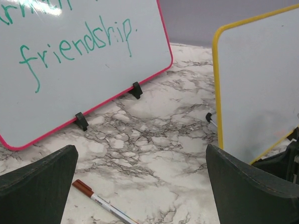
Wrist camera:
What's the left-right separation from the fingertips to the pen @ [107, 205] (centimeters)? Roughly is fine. left: 7 cm
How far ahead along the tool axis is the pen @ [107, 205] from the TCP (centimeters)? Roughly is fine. 5 cm
